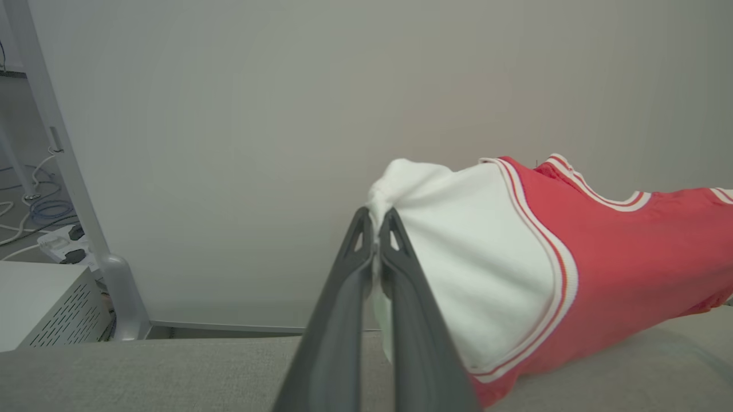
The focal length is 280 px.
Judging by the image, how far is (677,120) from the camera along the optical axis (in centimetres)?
39.0

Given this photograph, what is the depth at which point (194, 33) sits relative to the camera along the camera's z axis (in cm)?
29.5

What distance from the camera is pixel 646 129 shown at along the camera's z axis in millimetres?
392

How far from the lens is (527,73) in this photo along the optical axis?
34.2 centimetres

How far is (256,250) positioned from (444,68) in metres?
0.378

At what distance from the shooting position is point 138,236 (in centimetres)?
41.9

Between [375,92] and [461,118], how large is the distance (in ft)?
0.385

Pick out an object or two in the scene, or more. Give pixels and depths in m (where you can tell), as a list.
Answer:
- pale wall panel (286, 114): 0.345 m
- metal post (63, 166): 0.356 m
- grey perforated box (45, 309)
- garment (618, 257)
- grey cloth-covered table (171, 372): 0.219 m

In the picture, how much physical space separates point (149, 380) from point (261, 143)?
0.264m

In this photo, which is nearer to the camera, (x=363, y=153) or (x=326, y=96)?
(x=326, y=96)

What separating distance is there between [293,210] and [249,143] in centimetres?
11.3

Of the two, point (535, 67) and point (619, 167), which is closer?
point (535, 67)

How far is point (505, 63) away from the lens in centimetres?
33.4

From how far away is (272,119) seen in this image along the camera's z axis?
34.7cm

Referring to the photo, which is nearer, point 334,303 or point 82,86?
point 334,303

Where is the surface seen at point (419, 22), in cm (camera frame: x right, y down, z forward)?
(6.0, -19.3, 30.7)

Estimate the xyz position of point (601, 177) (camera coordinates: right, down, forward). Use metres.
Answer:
(0.369, -0.029, 0.427)

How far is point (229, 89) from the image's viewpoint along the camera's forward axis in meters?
0.326
